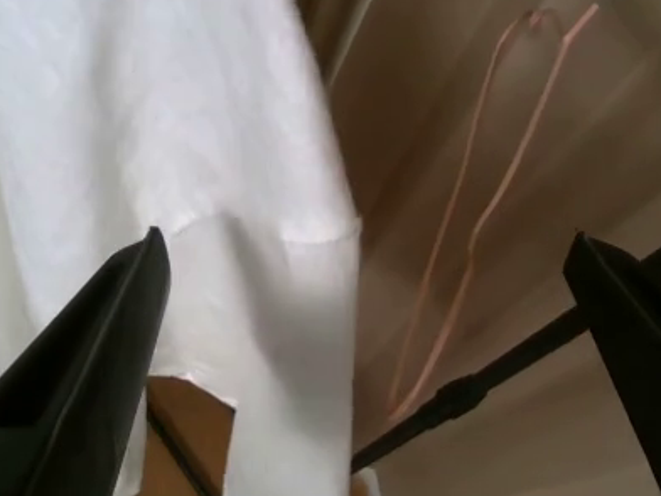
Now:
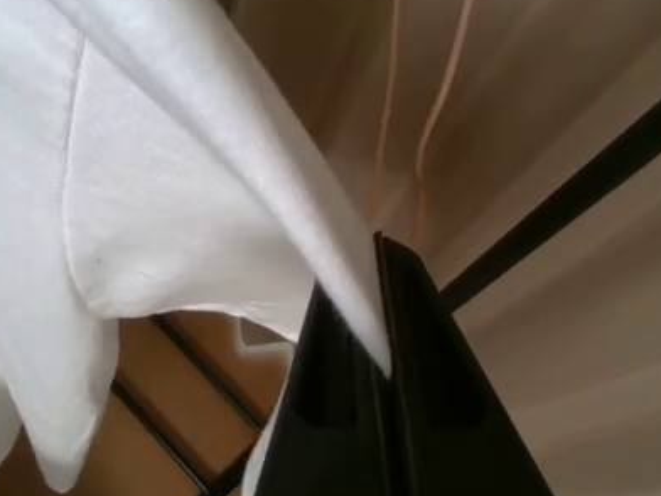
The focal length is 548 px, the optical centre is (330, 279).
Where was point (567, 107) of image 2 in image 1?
[612, 210]
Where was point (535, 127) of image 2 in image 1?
[581, 223]
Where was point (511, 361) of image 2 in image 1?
[540, 435]
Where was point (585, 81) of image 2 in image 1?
[630, 190]
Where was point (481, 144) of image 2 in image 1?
[530, 232]
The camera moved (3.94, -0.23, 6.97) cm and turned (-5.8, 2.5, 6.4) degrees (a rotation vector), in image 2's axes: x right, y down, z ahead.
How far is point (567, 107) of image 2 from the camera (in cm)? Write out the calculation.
Match in image 1: (612, 210)
Lens distortion: small
With the camera's turn undone = (612, 210) rotated by (5.8, -2.5, -6.4) degrees = (575, 125)
Disparity in y = 125 - 107 = 18 px
Pixels from centre = 125 - 279 = -154 px
Depth = (focal length * move down - pixels from centre * move ahead) / disparity = (548 * (-0.23) - (-154) * 6.97) / 18 = (-126.04 - (-1073.38)) / 18 = 947.34 / 18 = 52.6 cm
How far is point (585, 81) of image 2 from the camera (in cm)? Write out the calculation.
Match in image 1: (630, 190)
Lens distortion: small
With the camera's turn undone = (630, 190) rotated by (5.8, -2.5, -6.4) degrees = (592, 103)
Disparity in y = 103 - 81 = 22 px
Pixels from centre = 103 - 279 = -176 px
Depth = (focal length * move down - pixels from centre * move ahead) / disparity = (548 * (-0.23) - (-176) * 6.97) / 22 = (-126.04 - (-1226.72)) / 22 = 1100.68 / 22 = 50.0 cm
